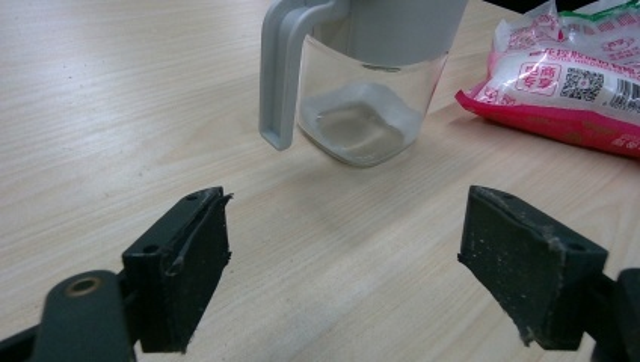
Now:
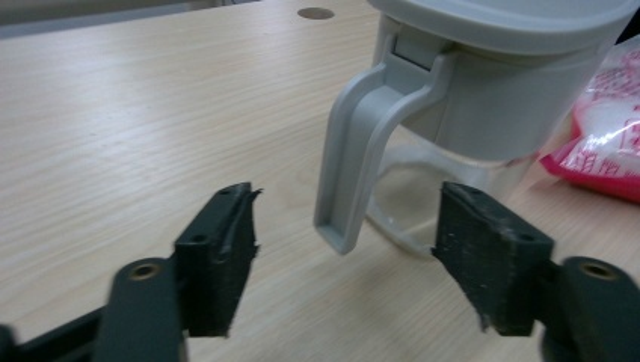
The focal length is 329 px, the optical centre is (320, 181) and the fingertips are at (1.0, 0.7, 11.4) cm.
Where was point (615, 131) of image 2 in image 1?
[513, 73]
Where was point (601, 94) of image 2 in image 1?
[511, 47]
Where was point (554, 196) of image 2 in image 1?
[469, 128]
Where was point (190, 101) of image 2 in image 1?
[160, 54]
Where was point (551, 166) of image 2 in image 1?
[464, 101]
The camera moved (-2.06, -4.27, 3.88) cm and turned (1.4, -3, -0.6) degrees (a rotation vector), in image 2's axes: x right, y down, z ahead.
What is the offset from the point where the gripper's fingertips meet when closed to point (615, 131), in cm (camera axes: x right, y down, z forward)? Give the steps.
Match in image 1: (513, 73)
Lens distortion: small
With the camera's turn undone = (513, 73) rotated by (-1.4, 3, 0.6) degrees = (536, 81)
Disparity in x = 536 - 615 = -79 px
Pixels from centre = 536 - 320 = 216 px
Depth = (focal length * move right - pixels from centre * move ahead) / disparity = (329 * (-2.06) - 216 * 3.88) / (-79) = (-677.74 - 838.08) / (-79) = -1515.82 / (-79) = 19.2 cm
Right of the camera: about 17.4 cm
Down from the camera: about -2.9 cm
Offset = (right, down, depth) - fingertips = (17.4, -2.9, 19.2) - (1.0, 0.7, 11.4) = (16.4, -3.6, 7.8) cm
Between the fingers? no
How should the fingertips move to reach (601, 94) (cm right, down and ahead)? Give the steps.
Match in image 1: (511, 47)
Lens distortion: small
With the camera's turn undone = (511, 47) rotated by (-1.4, 3, 0.6) degrees = (534, 54)
Disparity in x = 534 - 601 = -67 px
Pixels from centre = 534 - 320 = 214 px
Depth = (focal length * move right - pixels from centre * move ahead) / disparity = (329 * (-2.06) - 214 * 3.88) / (-67) = (-677.74 - 830.32) / (-67) = -1508.06 / (-67) = 22.5 cm
Right of the camera: about 19.5 cm
Down from the camera: about -6.0 cm
Offset = (right, down, depth) - fingertips = (19.5, -6.0, 22.5) - (1.0, 0.7, 11.4) = (18.5, -6.7, 11.1) cm
Between the fingers? no
